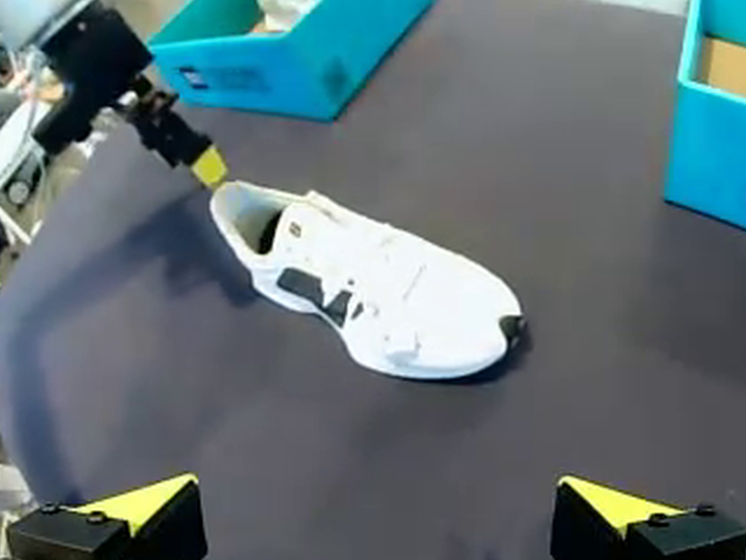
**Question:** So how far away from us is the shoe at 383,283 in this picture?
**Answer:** approximately 381 mm

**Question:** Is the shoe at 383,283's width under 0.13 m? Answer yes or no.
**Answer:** yes

